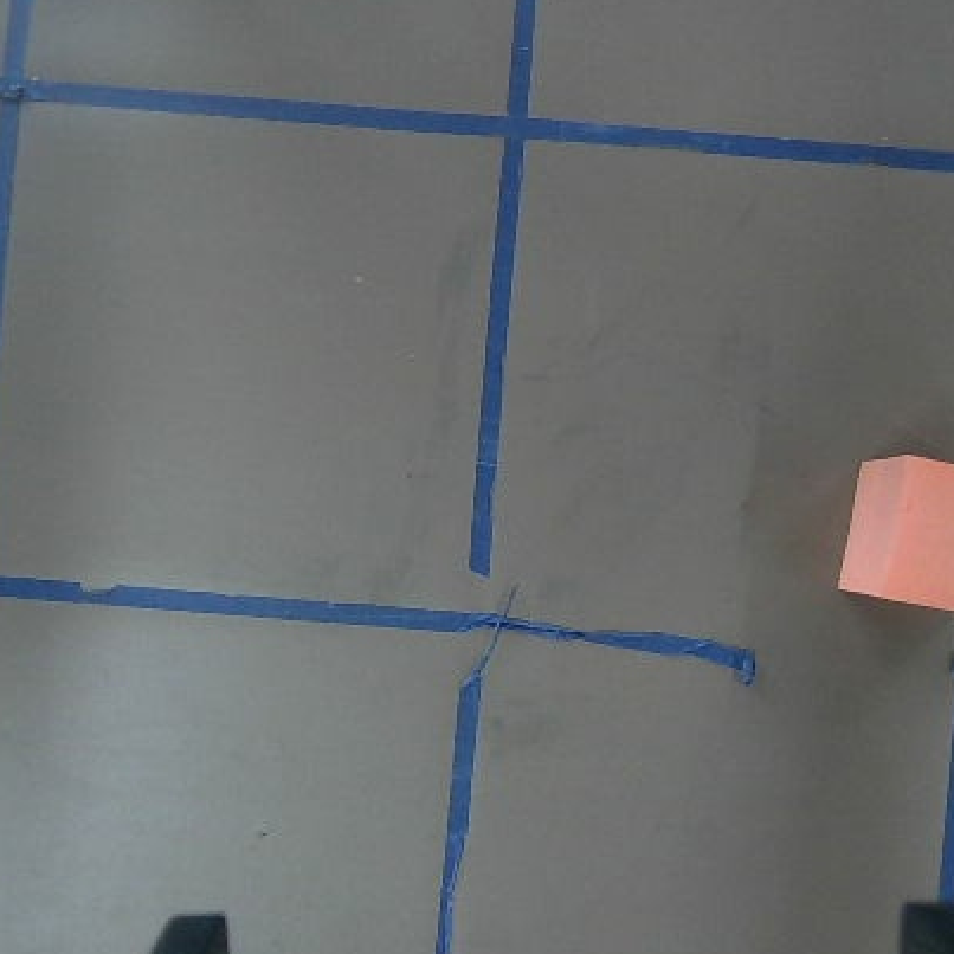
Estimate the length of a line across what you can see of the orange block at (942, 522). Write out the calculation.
Physical span ~ 6.0 cm
Edges: (927, 604), (953, 464)
Apparent span = sqrt((953 - 927)**2 + (604 - 464)**2) = 142 px
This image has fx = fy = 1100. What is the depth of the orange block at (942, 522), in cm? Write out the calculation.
Distance = focal length * physical span / apparent span = 1100 * 6.0 / 142 = 46.5 cm
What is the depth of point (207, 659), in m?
0.524
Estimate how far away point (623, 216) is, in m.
0.523
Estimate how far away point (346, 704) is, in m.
0.524
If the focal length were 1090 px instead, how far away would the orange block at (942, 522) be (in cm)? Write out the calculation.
Distance = focal length * physical span / apparent span = 1090 * 6.0 / 142 = 46.1 cm
